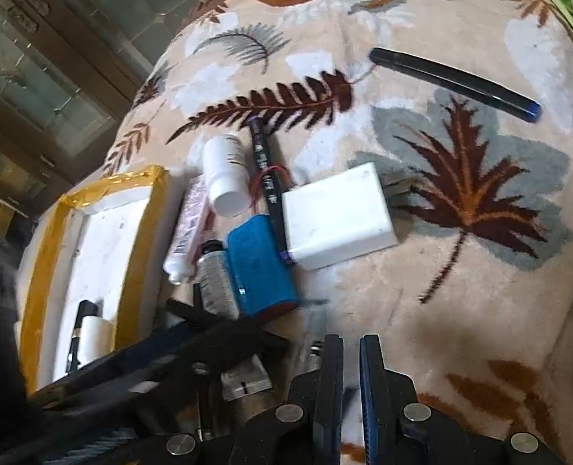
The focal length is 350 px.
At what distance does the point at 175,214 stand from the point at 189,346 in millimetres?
178

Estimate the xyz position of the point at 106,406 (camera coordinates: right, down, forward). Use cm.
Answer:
(-5.9, 5.2, 8.9)

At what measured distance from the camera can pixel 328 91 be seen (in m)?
0.27

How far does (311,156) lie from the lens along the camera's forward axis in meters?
0.25

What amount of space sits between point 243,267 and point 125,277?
9.5cm

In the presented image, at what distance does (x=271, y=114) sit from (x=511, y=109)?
190 millimetres

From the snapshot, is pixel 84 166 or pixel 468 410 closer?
pixel 468 410

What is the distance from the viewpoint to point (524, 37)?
189mm

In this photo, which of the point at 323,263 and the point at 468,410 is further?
the point at 323,263

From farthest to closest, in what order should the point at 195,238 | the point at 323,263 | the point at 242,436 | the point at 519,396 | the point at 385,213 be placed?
the point at 195,238 > the point at 323,263 > the point at 385,213 > the point at 519,396 > the point at 242,436

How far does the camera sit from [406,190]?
0.20 meters

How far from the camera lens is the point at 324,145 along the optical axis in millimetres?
245

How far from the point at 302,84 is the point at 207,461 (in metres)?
0.28

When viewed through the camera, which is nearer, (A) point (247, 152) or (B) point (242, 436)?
(B) point (242, 436)

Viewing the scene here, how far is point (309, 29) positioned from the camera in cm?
32.4

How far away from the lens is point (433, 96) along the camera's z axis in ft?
0.72

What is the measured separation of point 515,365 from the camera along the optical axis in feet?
0.38

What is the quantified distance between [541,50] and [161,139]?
1.244ft

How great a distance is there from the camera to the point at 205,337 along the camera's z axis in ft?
0.46

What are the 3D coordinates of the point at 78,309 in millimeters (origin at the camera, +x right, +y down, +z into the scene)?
(-207, 68, 291)

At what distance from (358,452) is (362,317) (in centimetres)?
7.1

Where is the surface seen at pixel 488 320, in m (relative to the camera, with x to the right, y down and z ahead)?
(0.094, 0.041, 0.140)

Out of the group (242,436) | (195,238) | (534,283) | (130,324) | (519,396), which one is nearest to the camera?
(242,436)
